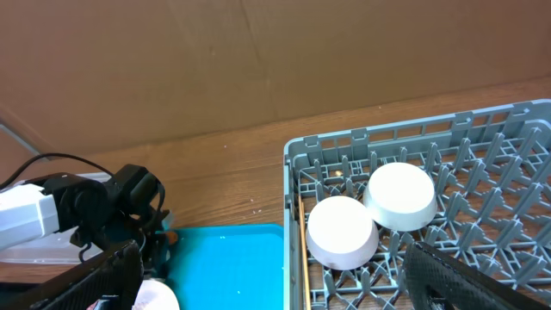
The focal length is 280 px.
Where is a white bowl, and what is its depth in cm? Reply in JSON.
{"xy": [341, 232], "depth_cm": 42.3}
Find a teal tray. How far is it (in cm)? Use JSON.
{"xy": [225, 263], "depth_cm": 53.6}
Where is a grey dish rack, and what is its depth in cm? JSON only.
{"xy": [479, 149], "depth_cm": 54.9}
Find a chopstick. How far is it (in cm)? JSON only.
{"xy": [301, 205], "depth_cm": 55.7}
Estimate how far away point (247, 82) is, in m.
0.697
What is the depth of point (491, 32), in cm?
57.9
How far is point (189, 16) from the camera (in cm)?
58.8
